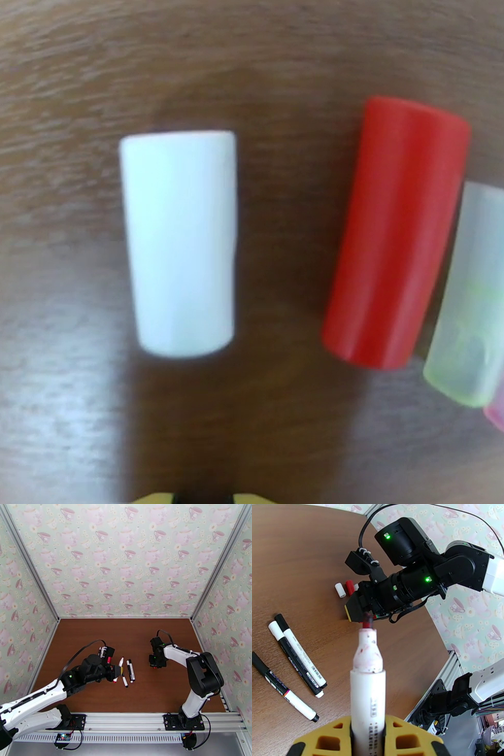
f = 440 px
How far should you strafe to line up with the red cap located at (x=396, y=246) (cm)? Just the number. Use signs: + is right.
2.3
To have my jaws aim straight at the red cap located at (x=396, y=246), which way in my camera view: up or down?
up
